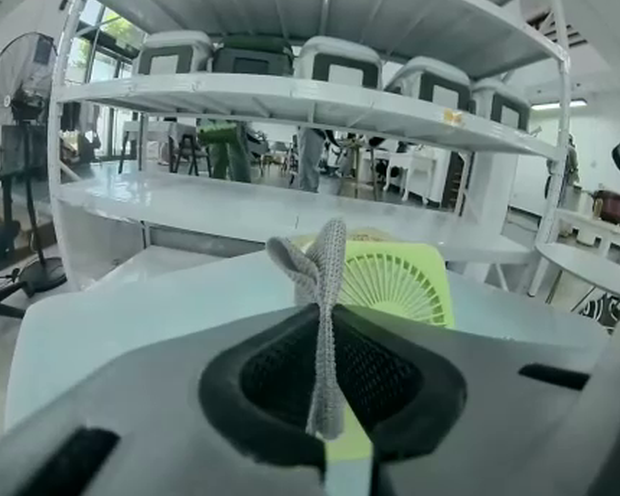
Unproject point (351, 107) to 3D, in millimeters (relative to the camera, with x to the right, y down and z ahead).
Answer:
(107, -367, 484)

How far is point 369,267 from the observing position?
0.563 feet

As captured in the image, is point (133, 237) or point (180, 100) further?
point (133, 237)

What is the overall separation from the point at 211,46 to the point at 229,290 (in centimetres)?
83.4

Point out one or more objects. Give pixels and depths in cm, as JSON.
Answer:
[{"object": "cloth", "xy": [326, 263], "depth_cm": 11.3}]

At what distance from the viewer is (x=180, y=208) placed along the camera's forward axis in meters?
0.63

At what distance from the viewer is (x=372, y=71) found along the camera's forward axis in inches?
22.27

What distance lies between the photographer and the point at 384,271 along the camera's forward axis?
17.2 centimetres

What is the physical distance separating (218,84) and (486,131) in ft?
2.54

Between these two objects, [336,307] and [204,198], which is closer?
[336,307]

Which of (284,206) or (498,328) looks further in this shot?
(284,206)

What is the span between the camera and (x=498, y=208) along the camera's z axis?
1026mm

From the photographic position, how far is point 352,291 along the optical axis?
0.16 m

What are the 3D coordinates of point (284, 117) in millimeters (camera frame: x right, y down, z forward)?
(-133, -636, 937)

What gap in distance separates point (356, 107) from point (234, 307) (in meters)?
0.52

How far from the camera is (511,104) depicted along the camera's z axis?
1.754 ft

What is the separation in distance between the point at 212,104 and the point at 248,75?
464mm

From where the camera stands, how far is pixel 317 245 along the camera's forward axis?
0.12 meters
